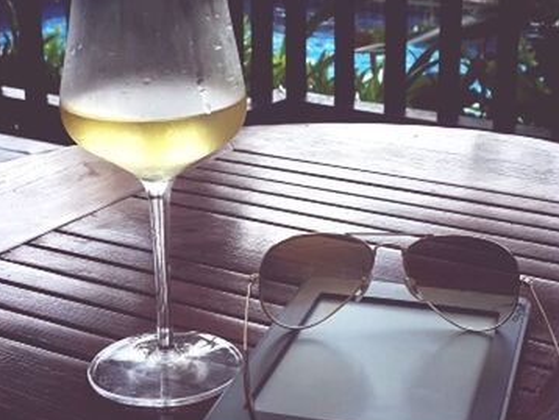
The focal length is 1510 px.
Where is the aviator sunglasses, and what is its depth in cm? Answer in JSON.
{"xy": [428, 277], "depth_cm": 70.0}
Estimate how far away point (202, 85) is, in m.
0.662
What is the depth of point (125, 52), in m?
0.656
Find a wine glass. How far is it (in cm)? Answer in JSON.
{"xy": [150, 97], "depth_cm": 65.9}
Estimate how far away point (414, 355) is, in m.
0.674
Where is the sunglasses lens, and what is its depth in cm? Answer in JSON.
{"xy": [314, 269], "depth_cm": 71.1}
